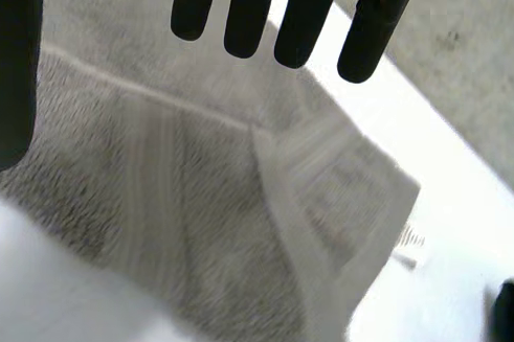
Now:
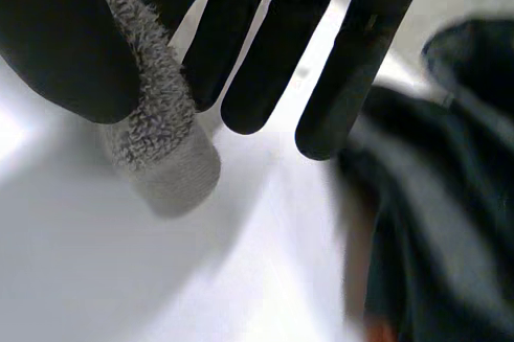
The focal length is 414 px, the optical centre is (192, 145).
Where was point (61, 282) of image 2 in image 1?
out of view
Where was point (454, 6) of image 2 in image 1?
out of view
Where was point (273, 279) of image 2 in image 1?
out of view
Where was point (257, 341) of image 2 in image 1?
out of view
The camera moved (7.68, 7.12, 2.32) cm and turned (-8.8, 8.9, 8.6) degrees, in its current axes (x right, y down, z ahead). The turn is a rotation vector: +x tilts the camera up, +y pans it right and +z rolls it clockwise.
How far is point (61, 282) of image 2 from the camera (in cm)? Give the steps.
Same point in image 1: out of view, so can't triangulate
Depth ≈ 14.7 cm
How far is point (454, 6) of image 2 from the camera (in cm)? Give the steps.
Same point in image 1: out of view, so can't triangulate
Depth ≈ 50.0 cm
